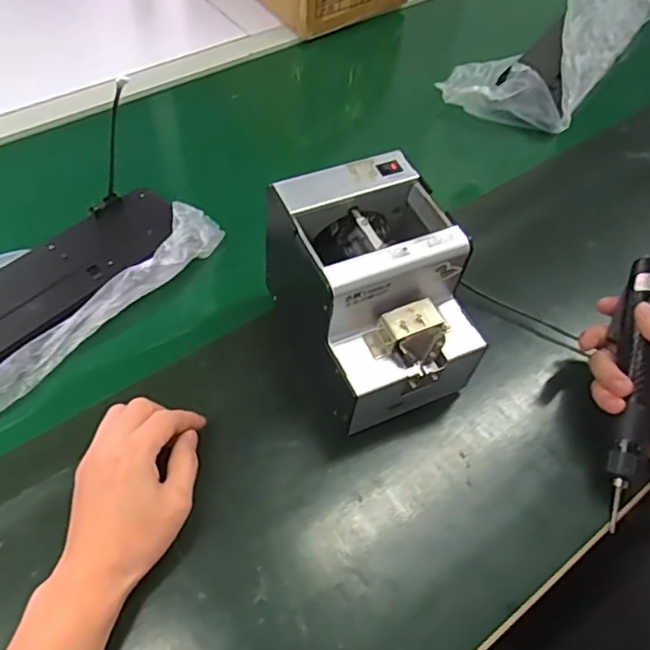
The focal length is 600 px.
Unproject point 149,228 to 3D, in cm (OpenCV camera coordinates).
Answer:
(-18.7, -10.3, 63.0)

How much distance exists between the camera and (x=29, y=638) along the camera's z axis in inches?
14.39

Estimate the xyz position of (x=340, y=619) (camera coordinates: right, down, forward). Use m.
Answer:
(0.011, 0.220, 0.446)

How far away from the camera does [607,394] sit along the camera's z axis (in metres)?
0.51

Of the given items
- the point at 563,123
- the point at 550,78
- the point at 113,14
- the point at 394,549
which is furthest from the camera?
the point at 113,14

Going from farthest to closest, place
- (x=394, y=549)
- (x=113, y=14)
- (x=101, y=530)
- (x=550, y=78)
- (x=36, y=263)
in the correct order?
(x=113, y=14), (x=550, y=78), (x=36, y=263), (x=394, y=549), (x=101, y=530)

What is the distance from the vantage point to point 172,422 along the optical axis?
0.46 metres

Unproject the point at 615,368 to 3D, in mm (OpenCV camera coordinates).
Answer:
(245, 37, 513)

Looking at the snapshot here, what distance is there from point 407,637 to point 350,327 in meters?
0.24

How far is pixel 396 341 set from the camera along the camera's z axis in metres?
0.47

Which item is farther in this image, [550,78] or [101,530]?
[550,78]

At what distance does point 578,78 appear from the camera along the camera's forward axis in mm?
844

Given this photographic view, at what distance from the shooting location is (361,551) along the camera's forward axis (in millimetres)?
470

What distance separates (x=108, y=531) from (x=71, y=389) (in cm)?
18.6

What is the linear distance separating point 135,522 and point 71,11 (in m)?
0.89

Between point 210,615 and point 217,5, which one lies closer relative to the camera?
point 210,615

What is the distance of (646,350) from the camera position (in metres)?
0.52

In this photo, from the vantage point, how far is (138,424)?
439mm

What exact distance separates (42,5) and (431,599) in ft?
3.44

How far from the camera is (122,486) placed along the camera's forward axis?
0.41 meters

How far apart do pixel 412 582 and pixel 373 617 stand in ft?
0.13

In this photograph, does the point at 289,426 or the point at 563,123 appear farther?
the point at 563,123

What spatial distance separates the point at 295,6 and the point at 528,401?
25.49 inches
